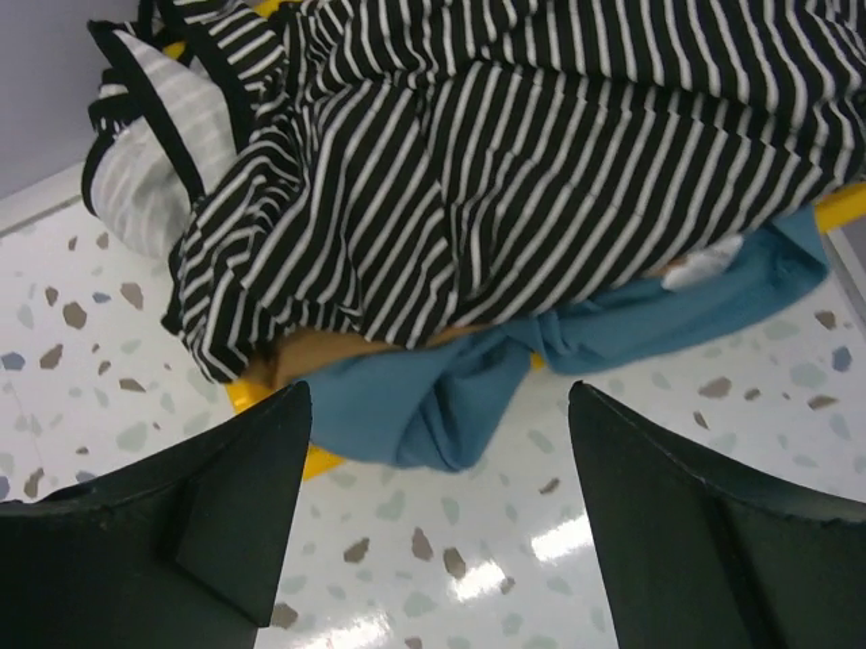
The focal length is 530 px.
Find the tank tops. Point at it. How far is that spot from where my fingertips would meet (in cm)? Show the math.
Where the fingertips would meet: at (438, 397), depth ≈ 14.9 cm
Tank tops: at (514, 271), depth ≈ 21.2 cm
Forward = object depth - fingertip depth = 21.2 - 14.9 = 6.3 cm
Right of the fingertips ≈ 3.0 cm
Down from the fingertips ≈ -4.2 cm
Straight-line distance = √(forward² + right² + down²) = √(6.3² + 3.0² + (-4.2)²) = 8.1 cm
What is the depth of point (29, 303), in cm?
34.4
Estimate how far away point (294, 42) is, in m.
0.25
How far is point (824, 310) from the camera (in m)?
0.33
